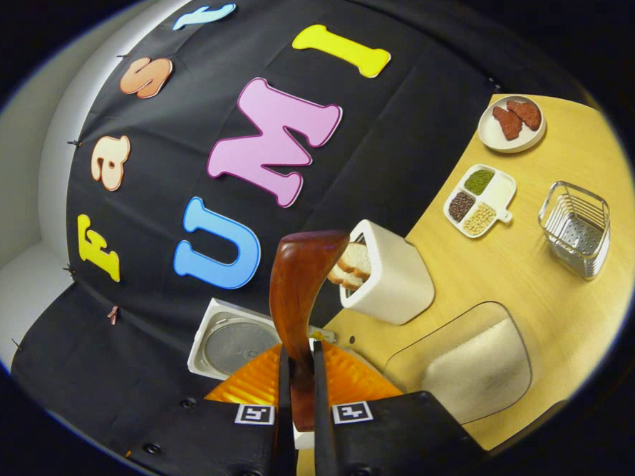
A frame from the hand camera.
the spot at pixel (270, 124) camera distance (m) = 0.57
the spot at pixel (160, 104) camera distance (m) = 0.50
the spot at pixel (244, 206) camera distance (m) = 0.67
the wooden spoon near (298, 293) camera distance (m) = 0.10
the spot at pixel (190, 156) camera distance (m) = 0.60
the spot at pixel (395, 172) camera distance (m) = 0.62
